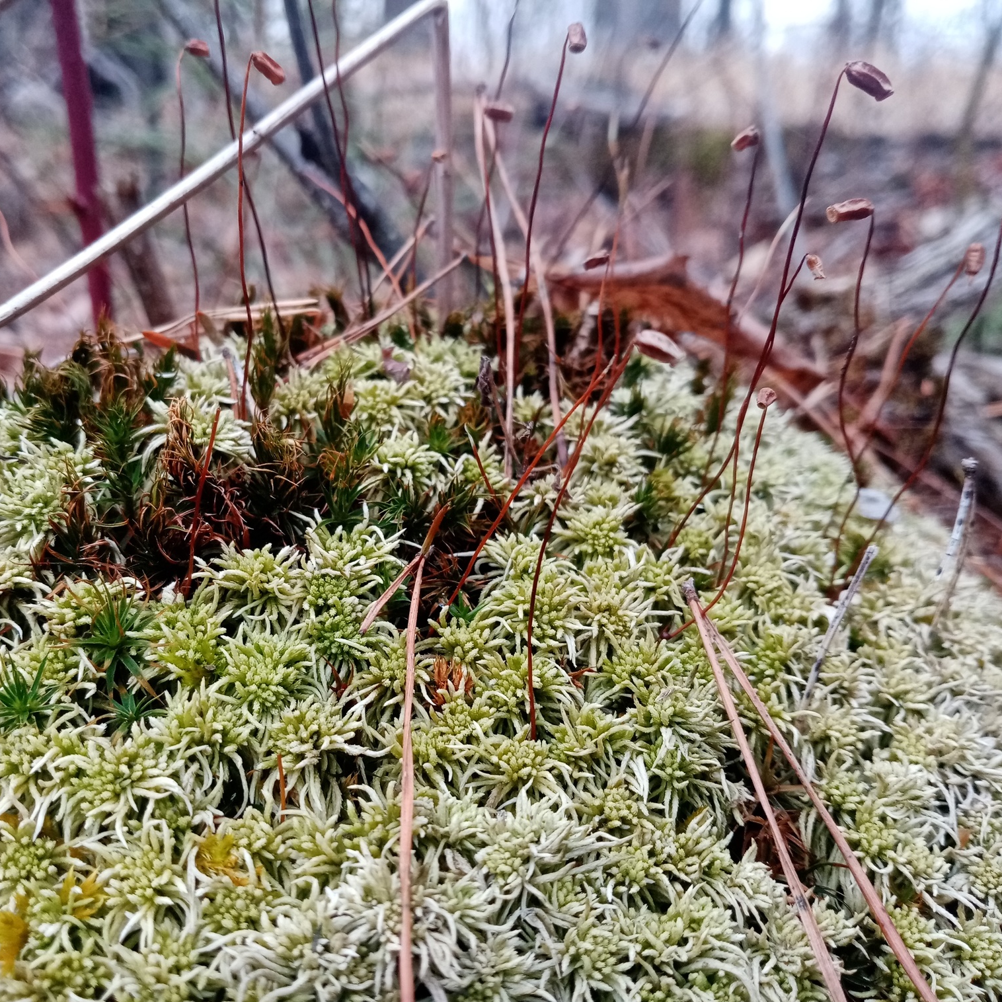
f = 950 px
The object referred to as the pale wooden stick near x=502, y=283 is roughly 6.4 cm long.
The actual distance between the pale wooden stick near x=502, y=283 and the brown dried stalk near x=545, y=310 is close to 1.4 cm.
